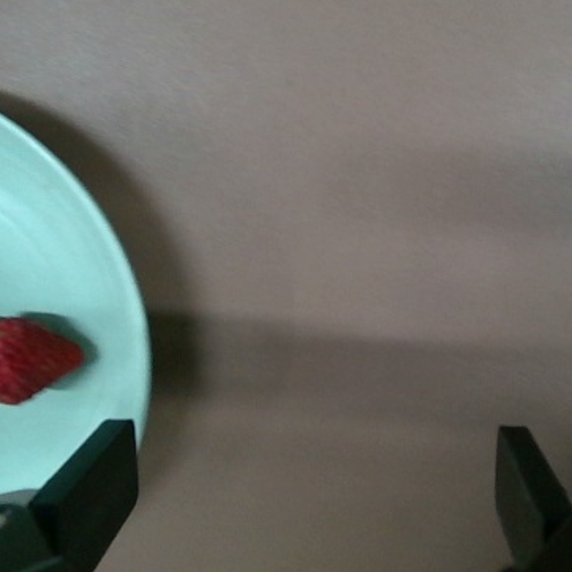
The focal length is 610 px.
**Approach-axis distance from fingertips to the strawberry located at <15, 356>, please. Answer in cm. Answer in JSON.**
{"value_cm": 5.4}

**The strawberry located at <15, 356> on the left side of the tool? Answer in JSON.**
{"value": true}

